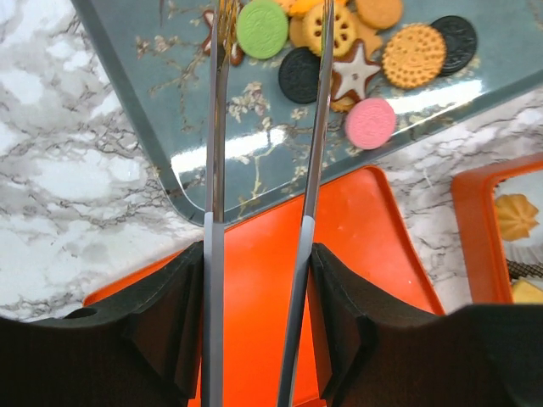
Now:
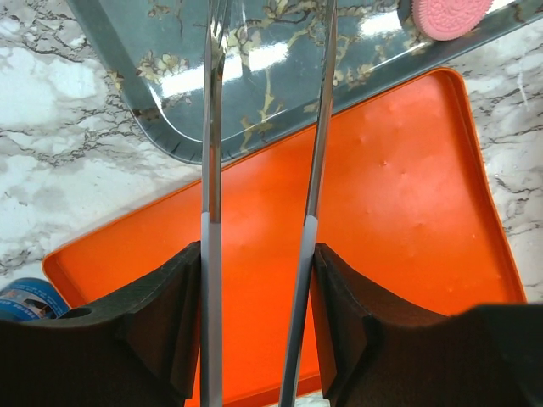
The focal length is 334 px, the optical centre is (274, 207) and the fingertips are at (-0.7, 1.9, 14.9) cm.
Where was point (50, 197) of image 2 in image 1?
[95, 251]
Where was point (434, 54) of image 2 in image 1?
[365, 156]
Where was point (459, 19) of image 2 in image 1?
[376, 137]
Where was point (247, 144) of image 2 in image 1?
[242, 214]
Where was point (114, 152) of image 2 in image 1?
[147, 218]
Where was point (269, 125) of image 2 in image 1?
[258, 201]
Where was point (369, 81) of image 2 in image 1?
[325, 172]
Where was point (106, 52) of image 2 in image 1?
[150, 152]
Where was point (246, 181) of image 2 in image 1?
[240, 241]
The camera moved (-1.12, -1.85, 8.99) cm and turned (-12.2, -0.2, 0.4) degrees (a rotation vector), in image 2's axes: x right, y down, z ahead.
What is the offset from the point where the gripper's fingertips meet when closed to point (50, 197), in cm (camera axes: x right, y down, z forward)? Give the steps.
Match in image 1: (95, 251)
Lens distortion: small
With the camera's turn undone = (95, 251) rotated by (12.2, 0.2, -0.4) degrees = (98, 181)
Parallax in x = 98 - 50 = 48 px
Pixels from centre = 98 - 274 = -176 px
Depth = (focal length × move right - pixels from centre × move ahead) / parallax = (334 × (-1.12) - (-176) × 8.99) / 48 = (-374.08 - (-1582.24)) / 48 = 1208.16 / 48 = 25.2 cm
Right of the camera ≈ -17.1 cm
Down from the camera ≈ -0.7 cm
From the fingertips = (right, down, depth) - fingertips = (-17.1, -0.7, 25.2) - (-0.7, 1.9, 14.9) = (-16.4, -2.6, 10.3) cm
Between the fingers? no
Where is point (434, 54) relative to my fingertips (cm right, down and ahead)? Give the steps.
Match in image 1: (365, 156)
Lens distortion: small
With the camera's turn undone = (365, 156) rotated by (12.2, 0.2, -0.4) degrees = (371, 79)
Parallax in x = 371 - 434 = -63 px
Pixels from centre = 371 - 274 = 97 px
Depth = (focal length × move right - pixels from centre × move ahead) / parallax = (334 × (-1.12) - 97 × 8.99) / (-63) = (-374.08 - 872.03) / (-63) = -1246.11 / (-63) = 19.8 cm
Right of the camera ≈ 9.7 cm
Down from the camera ≈ -9.2 cm
From the fingertips = (right, down, depth) - fingertips = (9.7, -9.2, 19.8) - (-0.7, 1.9, 14.9) = (10.4, -11.1, 4.9) cm
Between the fingers? no
